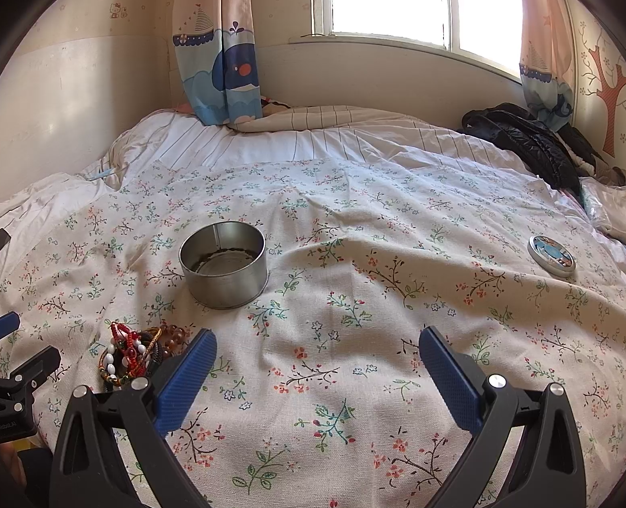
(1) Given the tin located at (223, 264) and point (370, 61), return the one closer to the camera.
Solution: tin located at (223, 264)
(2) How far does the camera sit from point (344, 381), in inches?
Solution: 6.7
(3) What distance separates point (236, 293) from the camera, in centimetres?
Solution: 24.1
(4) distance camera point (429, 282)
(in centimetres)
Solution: 24.1
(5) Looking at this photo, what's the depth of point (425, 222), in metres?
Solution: 0.329
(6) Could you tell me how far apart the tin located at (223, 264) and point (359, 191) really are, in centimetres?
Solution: 25.1
